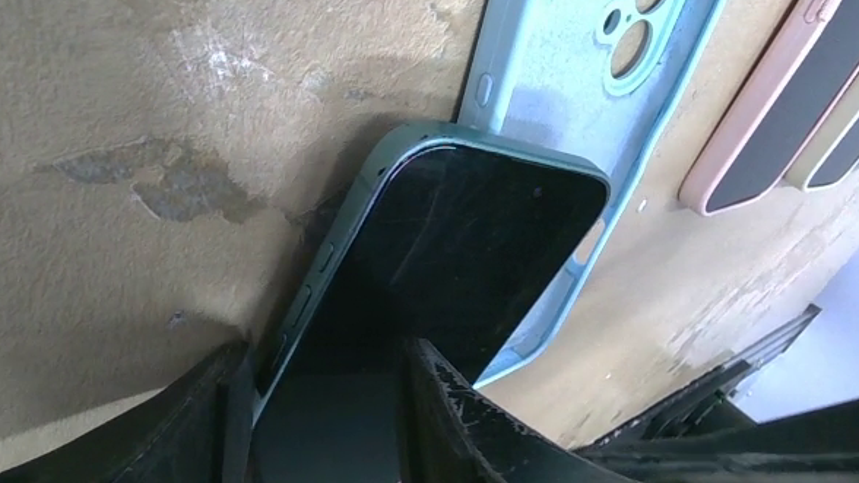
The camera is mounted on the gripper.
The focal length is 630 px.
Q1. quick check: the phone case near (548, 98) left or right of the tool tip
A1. right

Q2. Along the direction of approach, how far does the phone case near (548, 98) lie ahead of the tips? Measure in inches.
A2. 2.0

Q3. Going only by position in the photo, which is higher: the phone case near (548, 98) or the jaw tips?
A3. the phone case near (548, 98)

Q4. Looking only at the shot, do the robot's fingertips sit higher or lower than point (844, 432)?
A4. higher

